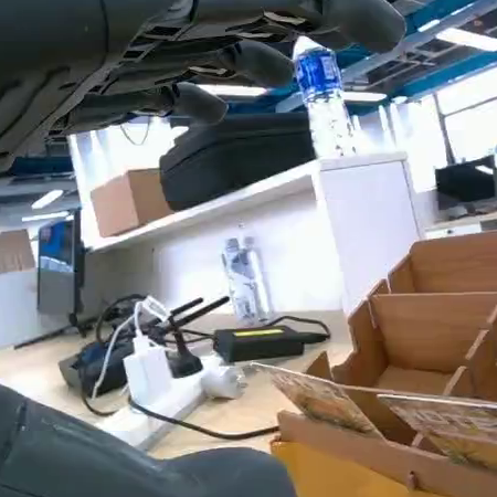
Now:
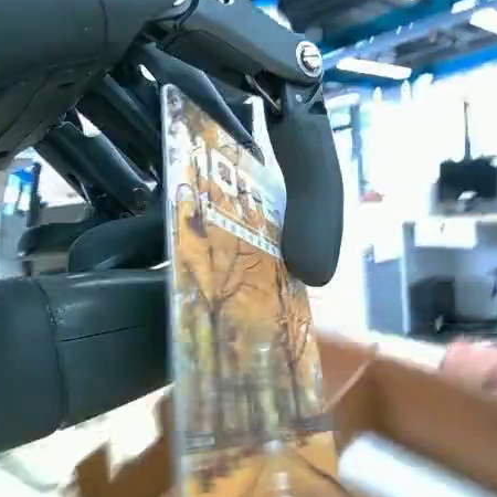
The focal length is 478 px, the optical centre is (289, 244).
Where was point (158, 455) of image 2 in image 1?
[361, 366]
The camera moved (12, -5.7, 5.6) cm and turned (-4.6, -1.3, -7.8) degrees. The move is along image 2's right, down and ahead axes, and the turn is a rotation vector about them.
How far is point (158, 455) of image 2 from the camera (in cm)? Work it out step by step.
Match in image 1: (361, 366)
Lens distortion: small
Corrected for the turn = (361, 366) rotated by (4.6, 1.3, 7.8) degrees = (356, 335)
Parallax in x = 356 - 158 = 198 px
Pixels from centre = 356 - 289 = 67 px
Depth = (focal length · move right - pixels from centre · move ahead) / parallax = (478 · 12 - 67 · 5.6) / 198 = (5736 - 375.2) / 198 = 5360.8 / 198 = 27.1 cm
